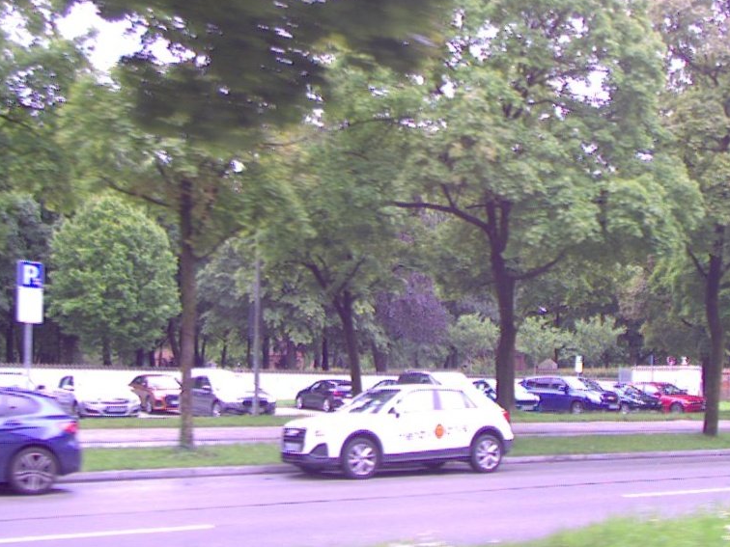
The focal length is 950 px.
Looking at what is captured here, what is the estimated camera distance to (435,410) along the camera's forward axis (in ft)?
52.8

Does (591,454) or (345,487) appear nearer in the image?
(345,487)

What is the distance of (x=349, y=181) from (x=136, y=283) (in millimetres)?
29468

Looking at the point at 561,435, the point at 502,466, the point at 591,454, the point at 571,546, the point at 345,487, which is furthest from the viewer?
the point at 561,435

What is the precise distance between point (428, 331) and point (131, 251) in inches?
815

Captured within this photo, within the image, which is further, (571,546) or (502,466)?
(502,466)

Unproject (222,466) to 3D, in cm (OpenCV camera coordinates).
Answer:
(-245, 317, 1599)

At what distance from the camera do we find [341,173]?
1980 centimetres

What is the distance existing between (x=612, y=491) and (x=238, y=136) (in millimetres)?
8893

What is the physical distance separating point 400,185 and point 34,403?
26.9ft

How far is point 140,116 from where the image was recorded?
545 cm

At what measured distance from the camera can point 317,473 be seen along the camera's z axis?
15.4m

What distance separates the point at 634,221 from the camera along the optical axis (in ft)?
60.8

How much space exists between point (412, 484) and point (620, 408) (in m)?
20.9

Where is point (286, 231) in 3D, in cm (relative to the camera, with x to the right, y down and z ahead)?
(-183, -93, 2214)

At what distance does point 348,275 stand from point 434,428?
11740mm

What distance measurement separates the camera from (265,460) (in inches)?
657

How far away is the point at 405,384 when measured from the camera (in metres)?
16.1

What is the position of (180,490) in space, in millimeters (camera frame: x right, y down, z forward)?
(-2560, 2889, 12896)

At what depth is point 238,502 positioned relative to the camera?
11490 mm

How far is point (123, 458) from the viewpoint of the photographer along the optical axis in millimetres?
16072

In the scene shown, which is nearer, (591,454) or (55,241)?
(591,454)

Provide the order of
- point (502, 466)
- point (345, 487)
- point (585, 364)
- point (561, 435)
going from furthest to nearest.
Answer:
1. point (585, 364)
2. point (561, 435)
3. point (502, 466)
4. point (345, 487)
